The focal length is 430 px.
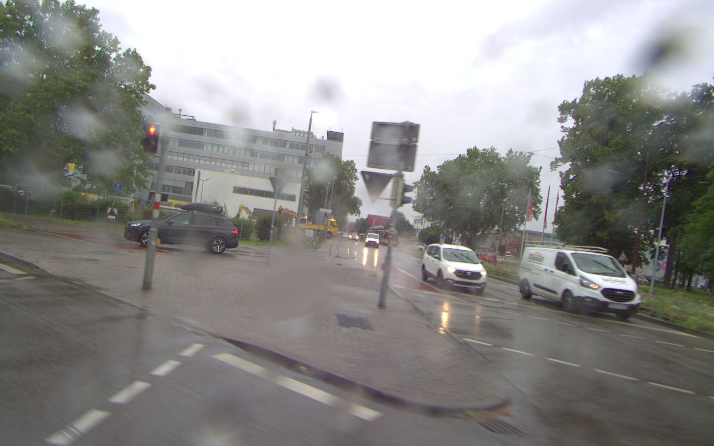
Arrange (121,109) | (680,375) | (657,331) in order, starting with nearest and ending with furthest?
1. (680,375)
2. (657,331)
3. (121,109)

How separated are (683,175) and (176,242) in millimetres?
52512

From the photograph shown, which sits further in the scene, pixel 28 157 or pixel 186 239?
pixel 28 157

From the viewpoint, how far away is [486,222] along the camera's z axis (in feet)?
258

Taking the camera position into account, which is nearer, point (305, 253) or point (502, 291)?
point (502, 291)

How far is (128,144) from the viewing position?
33558 mm

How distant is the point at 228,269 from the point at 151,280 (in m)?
5.03

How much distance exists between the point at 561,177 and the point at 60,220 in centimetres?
5306

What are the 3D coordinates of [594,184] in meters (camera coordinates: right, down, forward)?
(27.44, -4.29, 50.21)

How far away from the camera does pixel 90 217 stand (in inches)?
1174

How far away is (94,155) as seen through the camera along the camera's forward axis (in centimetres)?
3095

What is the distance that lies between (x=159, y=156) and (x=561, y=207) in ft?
195

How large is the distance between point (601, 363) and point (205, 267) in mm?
10690

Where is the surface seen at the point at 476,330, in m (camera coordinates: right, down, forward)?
(2.42, 2.13, 8.69)

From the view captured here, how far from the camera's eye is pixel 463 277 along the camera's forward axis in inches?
620

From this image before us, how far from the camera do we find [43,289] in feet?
23.3

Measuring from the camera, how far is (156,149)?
806cm

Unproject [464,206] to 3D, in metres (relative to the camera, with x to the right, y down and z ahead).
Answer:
(19.23, -2.74, 76.99)

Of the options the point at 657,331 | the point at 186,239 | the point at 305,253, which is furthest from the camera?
the point at 305,253

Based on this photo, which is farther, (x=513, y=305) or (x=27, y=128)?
(x=27, y=128)

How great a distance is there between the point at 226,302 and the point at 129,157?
30.4 m

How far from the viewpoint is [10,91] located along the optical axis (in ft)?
97.9

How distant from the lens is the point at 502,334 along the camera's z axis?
28.5 feet
